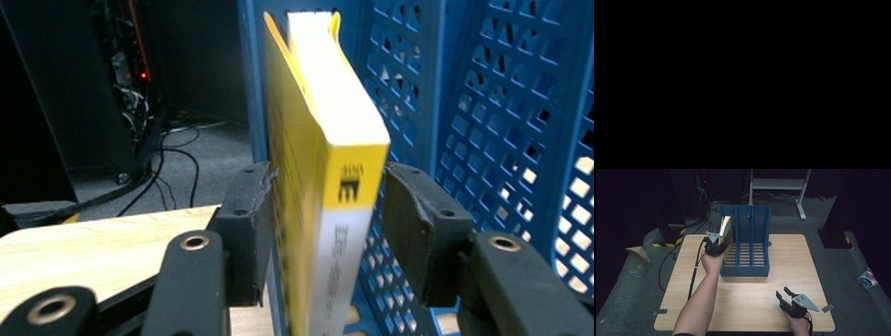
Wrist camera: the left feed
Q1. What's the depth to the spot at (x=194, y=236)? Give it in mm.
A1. Approx. 70 millimeters.

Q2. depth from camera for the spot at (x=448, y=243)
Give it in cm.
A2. Approx. 7.4 centimeters.

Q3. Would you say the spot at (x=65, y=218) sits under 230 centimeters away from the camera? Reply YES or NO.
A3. YES.

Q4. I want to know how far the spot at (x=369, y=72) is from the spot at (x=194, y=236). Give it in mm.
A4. Approx. 184 millimeters.

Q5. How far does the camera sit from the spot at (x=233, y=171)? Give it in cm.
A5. Approx. 148.5 centimeters.

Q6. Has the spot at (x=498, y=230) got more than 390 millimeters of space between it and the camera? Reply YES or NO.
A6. NO.

